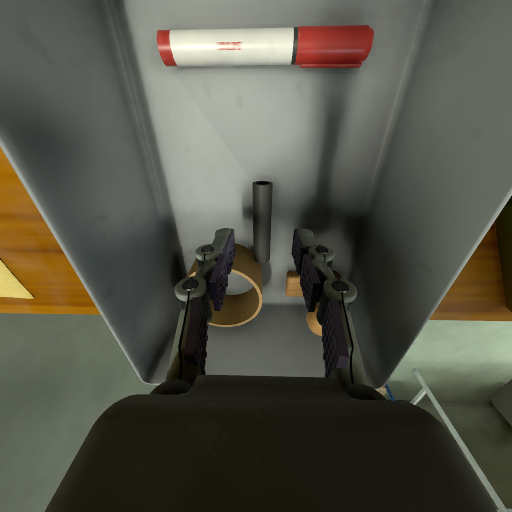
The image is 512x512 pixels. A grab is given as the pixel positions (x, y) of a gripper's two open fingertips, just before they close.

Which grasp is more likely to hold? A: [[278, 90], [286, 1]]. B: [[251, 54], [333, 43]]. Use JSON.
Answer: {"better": "A", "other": "too_narrow"}

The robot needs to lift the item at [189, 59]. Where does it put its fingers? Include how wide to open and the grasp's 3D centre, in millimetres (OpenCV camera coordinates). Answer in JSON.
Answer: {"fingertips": [[261, 10], [279, 85]], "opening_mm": 39, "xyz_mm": [10, -140, 138]}

